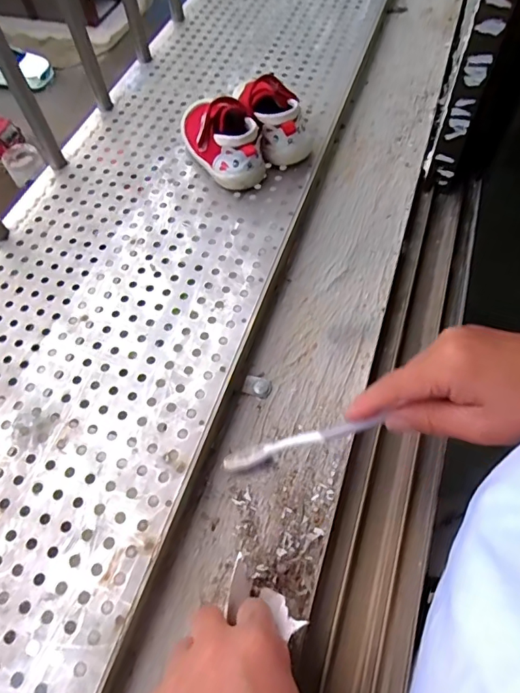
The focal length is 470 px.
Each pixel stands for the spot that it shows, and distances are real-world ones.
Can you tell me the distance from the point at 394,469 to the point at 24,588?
0.271 m

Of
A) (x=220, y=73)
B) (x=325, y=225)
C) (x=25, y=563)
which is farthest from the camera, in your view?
(x=220, y=73)

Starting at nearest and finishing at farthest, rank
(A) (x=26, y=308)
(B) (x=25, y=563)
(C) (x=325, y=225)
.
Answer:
(B) (x=25, y=563)
(A) (x=26, y=308)
(C) (x=325, y=225)

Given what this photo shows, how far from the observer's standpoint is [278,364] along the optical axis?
0.419 m

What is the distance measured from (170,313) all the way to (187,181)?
0.586ft

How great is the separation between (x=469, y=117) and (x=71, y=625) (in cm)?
51.2

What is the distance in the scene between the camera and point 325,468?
368 millimetres

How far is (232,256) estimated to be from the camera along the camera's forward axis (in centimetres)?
45.8

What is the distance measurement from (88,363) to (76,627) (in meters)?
0.197

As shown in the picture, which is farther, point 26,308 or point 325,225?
point 325,225

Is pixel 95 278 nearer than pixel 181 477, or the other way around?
pixel 181 477

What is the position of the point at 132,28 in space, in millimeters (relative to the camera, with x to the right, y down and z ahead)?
(-169, -422, 627)

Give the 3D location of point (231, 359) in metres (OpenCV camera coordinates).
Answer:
(-0.024, 0.011, 0.397)

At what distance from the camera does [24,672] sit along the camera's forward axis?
0.969ft

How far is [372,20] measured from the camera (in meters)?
0.712

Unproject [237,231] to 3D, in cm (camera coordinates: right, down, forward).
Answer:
(-2.3, -11.5, 47.4)

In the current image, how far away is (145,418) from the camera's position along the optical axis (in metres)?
0.377

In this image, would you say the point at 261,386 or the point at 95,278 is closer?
the point at 261,386

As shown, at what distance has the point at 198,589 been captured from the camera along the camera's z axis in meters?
0.335

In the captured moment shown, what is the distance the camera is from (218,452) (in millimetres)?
384

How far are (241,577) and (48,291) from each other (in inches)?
12.35

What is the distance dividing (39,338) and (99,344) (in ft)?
0.190

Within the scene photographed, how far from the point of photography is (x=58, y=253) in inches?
18.91
